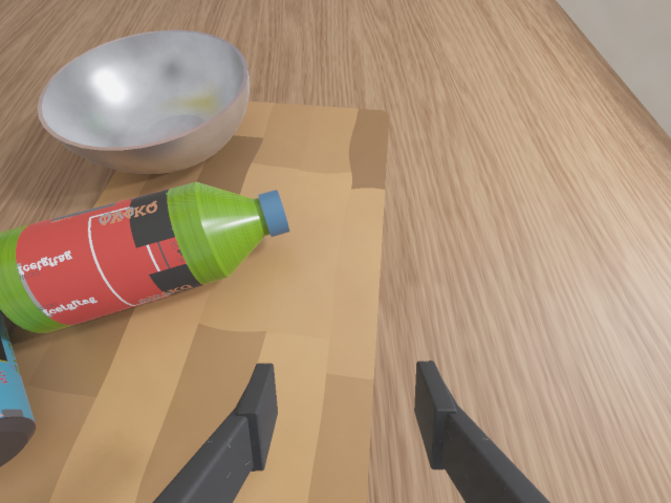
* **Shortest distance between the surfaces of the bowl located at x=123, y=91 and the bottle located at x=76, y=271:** 3.4 centimetres
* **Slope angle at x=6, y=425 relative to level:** 81°
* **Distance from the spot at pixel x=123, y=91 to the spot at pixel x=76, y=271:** 22.2 centimetres
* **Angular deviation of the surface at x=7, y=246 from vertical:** 88°
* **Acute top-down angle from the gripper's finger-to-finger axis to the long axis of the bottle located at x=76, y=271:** 19°
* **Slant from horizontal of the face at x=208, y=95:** 39°
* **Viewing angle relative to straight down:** 31°
